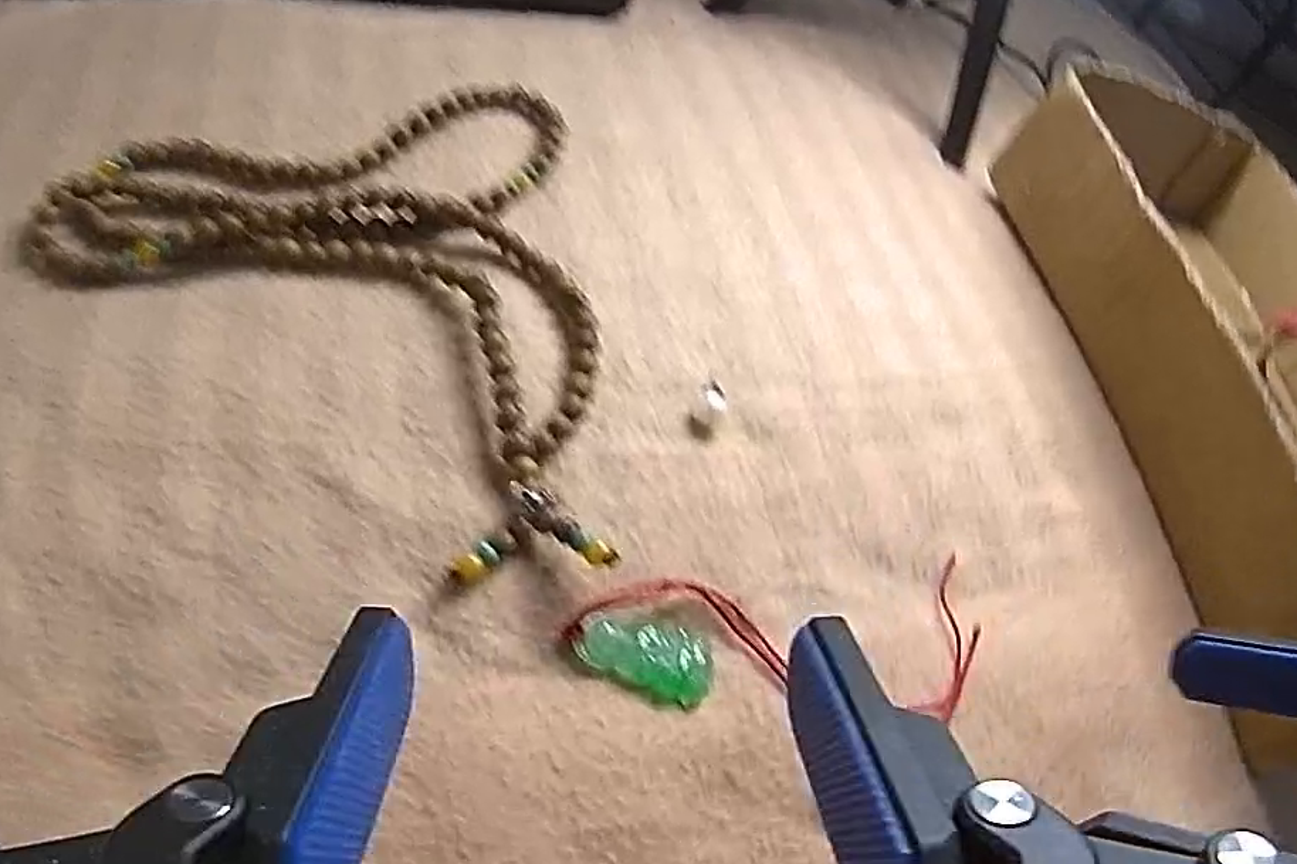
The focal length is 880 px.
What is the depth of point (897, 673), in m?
0.19
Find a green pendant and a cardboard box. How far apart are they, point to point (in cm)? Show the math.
Green pendant: pixel (656, 657), depth ≈ 18.1 cm
Cardboard box: pixel (1192, 190), depth ≈ 34.7 cm
Gap in the image plane ≈ 32.4 cm
Depth gap = 34.7 − 18.1 = 16.6 cm
Distance = √(gap in the image plane² + depth gap²) = √(32.4² + 16.6²) = 36.4 cm
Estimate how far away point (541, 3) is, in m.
0.30
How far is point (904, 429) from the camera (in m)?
0.23
